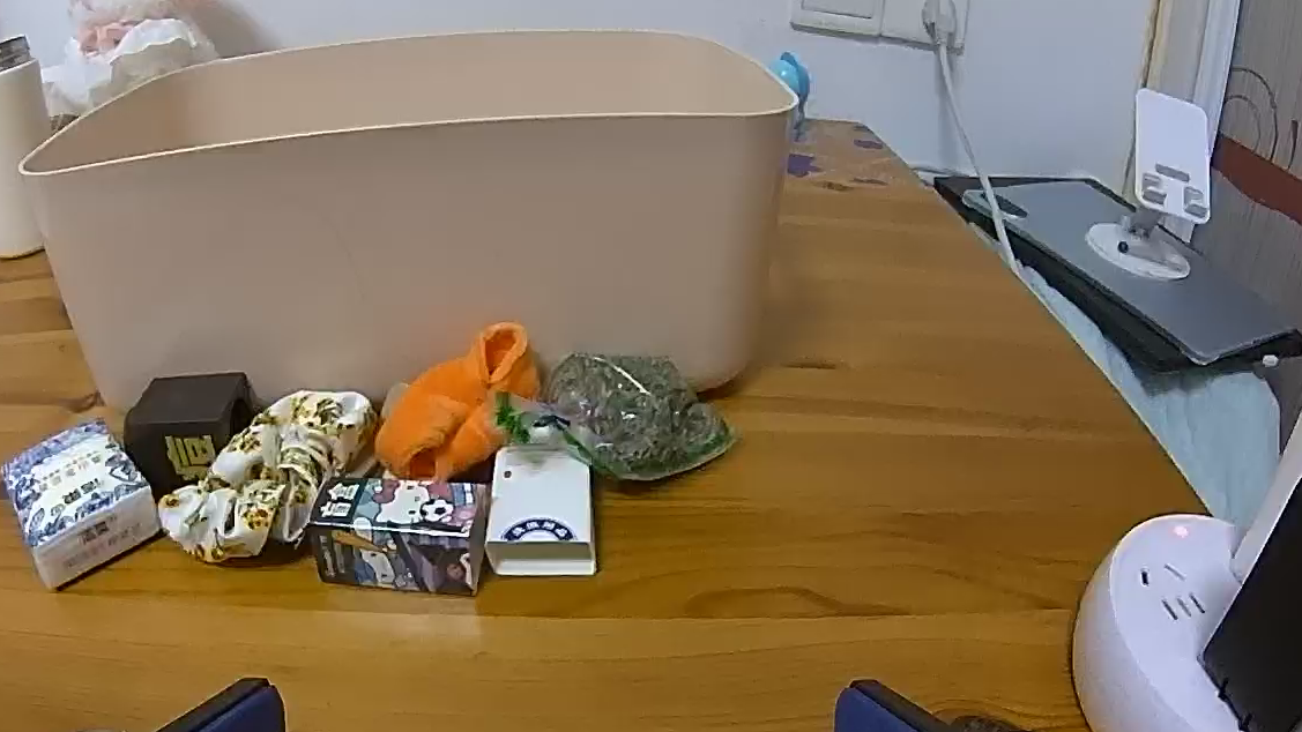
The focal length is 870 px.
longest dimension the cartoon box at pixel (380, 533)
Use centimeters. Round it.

5 centimeters.

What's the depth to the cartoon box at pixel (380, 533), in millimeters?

244 millimeters.

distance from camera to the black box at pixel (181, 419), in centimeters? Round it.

28 centimeters.

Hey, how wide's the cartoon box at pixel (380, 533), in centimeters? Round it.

3 centimeters.

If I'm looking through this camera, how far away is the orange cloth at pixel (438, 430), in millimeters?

272 millimeters.

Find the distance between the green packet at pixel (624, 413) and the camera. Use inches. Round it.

11 inches.

